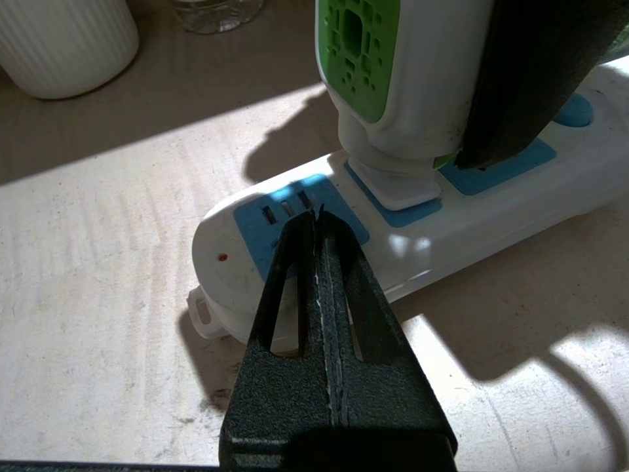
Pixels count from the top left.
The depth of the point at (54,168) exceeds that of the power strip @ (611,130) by 0.092 m.
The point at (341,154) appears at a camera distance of 0.148 m.
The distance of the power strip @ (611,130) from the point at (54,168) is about 0.261 m.
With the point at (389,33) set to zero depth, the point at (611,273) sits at 0.078 m.
